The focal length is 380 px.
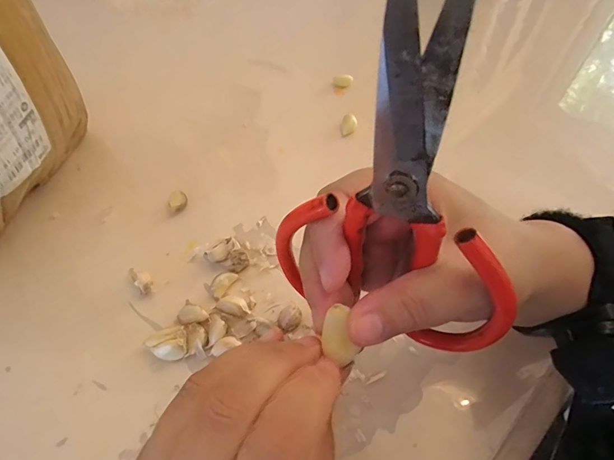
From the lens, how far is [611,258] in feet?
0.678

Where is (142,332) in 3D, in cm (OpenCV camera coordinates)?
(-12.6, 7.9, 29.3)

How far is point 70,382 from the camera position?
274 millimetres

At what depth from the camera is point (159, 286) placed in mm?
312

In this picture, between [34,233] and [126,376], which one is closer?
[126,376]

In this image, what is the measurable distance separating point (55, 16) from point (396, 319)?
95.1 centimetres

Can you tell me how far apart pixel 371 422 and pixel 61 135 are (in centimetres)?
34.3

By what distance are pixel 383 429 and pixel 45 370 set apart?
0.806ft

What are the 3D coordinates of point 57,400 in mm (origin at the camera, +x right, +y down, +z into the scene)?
(-174, 119, 266)

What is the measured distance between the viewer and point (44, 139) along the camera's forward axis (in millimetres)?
307

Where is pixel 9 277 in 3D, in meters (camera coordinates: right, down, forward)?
(-0.250, 0.040, 0.321)

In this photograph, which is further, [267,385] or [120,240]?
[120,240]

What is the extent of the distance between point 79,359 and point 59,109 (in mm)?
205

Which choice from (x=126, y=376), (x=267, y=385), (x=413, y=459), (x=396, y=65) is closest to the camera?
(x=396, y=65)

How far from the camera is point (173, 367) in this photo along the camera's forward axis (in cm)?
27.7

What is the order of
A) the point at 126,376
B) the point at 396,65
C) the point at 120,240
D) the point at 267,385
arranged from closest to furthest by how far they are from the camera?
the point at 396,65, the point at 267,385, the point at 126,376, the point at 120,240

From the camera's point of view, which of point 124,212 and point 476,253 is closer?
point 476,253

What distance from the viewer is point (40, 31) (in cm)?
28.3

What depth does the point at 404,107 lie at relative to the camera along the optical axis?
108mm

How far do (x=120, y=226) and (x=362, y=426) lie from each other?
260mm

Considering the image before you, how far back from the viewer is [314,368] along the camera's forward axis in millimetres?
135

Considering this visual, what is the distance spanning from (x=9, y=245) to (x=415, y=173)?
0.368m

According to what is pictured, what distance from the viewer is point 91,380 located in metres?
0.275
